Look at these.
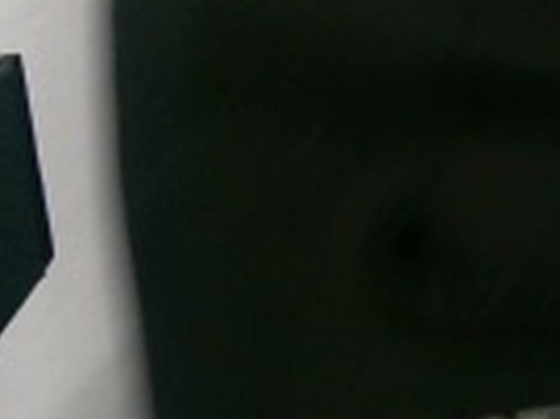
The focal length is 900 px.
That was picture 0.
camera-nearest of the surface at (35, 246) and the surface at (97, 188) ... The surface at (35, 246).
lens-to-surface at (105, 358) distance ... 5.6 inches.
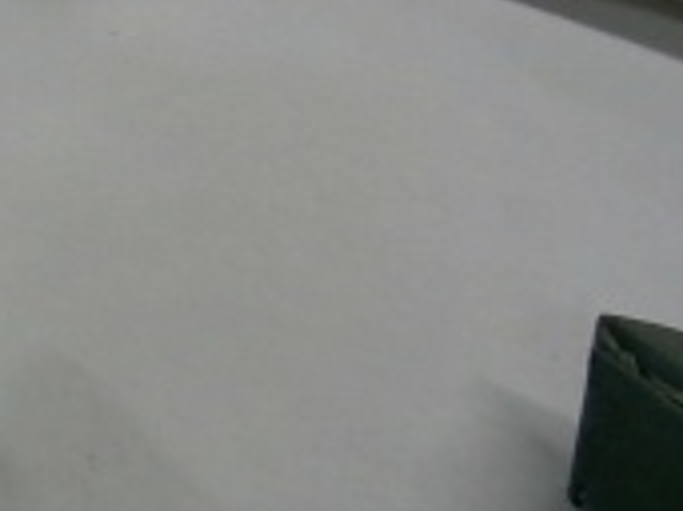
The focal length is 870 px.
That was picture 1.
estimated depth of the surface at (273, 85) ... 5.7 inches.
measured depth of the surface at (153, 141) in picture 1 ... 5.3 inches.
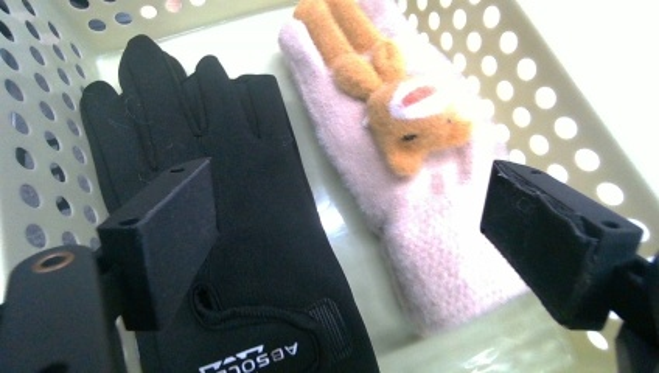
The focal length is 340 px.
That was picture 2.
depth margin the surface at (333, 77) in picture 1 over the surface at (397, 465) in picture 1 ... 1.4 inches.
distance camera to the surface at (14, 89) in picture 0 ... 2.9 inches.
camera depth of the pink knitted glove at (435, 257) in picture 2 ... 6.6 inches.
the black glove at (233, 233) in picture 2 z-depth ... 5.9 inches.
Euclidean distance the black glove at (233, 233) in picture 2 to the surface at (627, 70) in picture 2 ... 11.3 inches.
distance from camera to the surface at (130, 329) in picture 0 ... 5.6 inches.
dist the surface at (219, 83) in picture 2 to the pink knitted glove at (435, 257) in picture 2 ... 5.6 inches.
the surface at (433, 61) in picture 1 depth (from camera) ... 6.0 inches.
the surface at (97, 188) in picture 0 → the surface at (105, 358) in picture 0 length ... 1.0 inches.
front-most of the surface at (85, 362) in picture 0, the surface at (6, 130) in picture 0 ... The surface at (6, 130) in picture 0.
